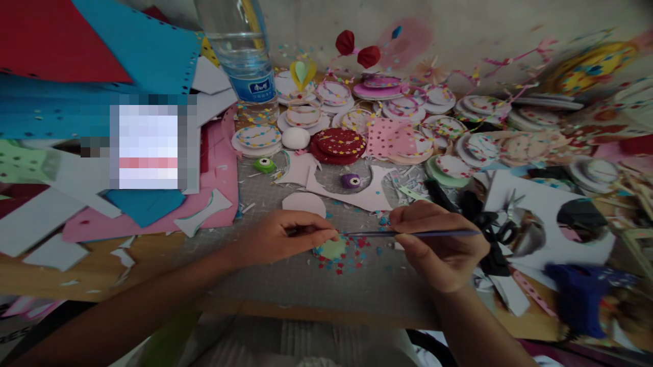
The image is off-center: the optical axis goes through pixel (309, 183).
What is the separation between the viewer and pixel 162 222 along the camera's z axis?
0.231 m

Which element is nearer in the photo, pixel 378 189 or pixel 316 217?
pixel 316 217

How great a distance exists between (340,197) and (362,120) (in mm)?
191

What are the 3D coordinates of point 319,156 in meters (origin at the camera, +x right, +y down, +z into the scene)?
(0.017, -0.060, 0.272)

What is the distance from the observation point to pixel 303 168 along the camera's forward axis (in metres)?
0.271

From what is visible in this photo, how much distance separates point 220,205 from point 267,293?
0.170m

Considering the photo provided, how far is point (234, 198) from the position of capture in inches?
9.73

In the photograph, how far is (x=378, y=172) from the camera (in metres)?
0.280

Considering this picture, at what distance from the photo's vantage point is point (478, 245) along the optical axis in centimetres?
13.0

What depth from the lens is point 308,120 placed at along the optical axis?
0.284 metres

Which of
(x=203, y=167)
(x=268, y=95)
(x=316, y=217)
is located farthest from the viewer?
(x=203, y=167)

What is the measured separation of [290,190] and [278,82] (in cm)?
26.3

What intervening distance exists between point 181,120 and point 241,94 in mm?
99

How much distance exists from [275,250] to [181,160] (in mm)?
212

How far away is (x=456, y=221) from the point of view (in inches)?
4.98

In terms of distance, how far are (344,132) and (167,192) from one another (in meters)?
0.301

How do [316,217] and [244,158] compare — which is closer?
[316,217]

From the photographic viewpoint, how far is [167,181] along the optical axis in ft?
0.750

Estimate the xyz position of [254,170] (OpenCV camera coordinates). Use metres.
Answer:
(-0.092, -0.028, 0.270)

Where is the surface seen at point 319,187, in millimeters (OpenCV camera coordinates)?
(16, 9, 261)

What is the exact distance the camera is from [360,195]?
26.4cm

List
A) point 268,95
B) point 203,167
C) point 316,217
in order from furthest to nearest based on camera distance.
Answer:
point 203,167 > point 268,95 > point 316,217
